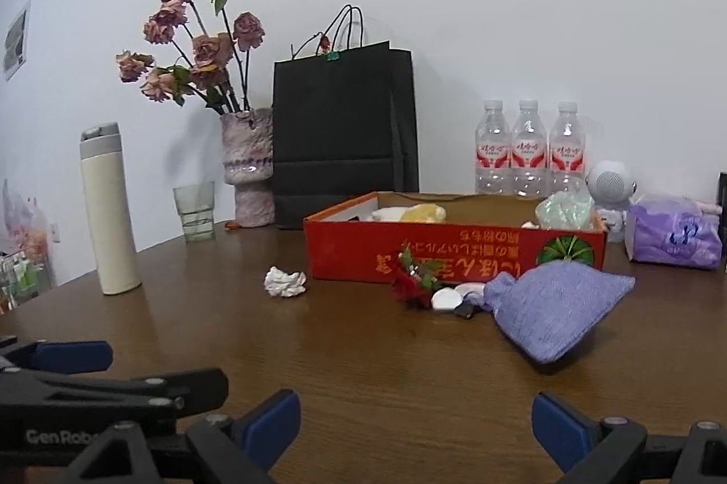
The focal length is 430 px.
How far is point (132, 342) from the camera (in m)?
0.34
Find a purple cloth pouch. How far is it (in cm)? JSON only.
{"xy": [554, 304], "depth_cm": 29.2}
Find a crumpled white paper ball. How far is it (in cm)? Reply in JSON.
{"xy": [284, 280], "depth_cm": 42.9}
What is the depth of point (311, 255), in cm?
47.7
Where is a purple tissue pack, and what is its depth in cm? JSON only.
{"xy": [674, 232], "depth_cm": 49.6}
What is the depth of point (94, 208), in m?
0.42
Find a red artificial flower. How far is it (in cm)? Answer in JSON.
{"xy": [410, 284], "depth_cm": 38.5}
